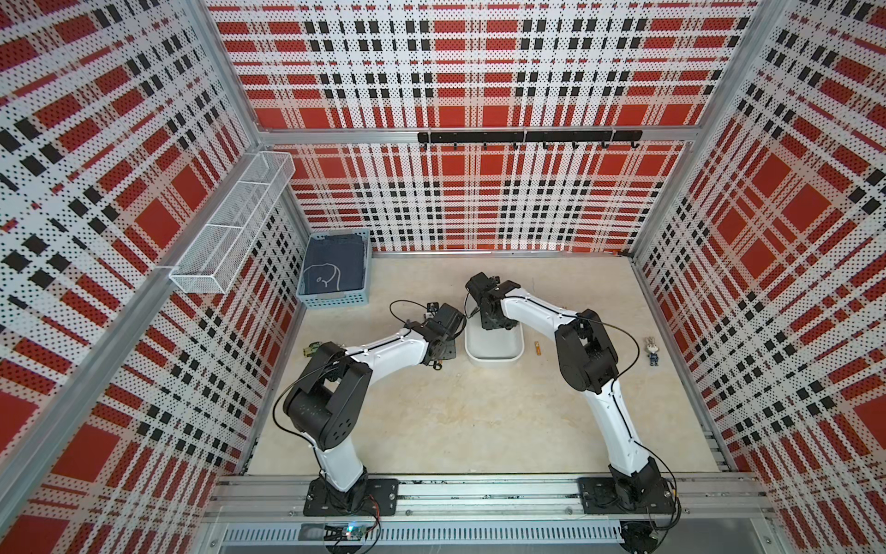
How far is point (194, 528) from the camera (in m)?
0.71
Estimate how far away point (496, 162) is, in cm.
100.6
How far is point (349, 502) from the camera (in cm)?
65.8
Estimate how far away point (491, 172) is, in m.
1.04
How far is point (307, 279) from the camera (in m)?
1.07
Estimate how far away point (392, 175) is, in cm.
104.0
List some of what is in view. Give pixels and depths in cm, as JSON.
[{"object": "green circuit board", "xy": [347, 531], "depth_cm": 70.5}, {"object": "white wire mesh shelf", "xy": [211, 265], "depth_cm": 69.4}, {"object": "folded navy blue cloth", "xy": [333, 263], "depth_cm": 109.8}, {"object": "small toy figure keychain", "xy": [651, 348], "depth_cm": 96.2}, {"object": "aluminium base rail", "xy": [435, 515], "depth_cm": 74.4}]
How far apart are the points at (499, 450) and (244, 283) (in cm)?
77.5
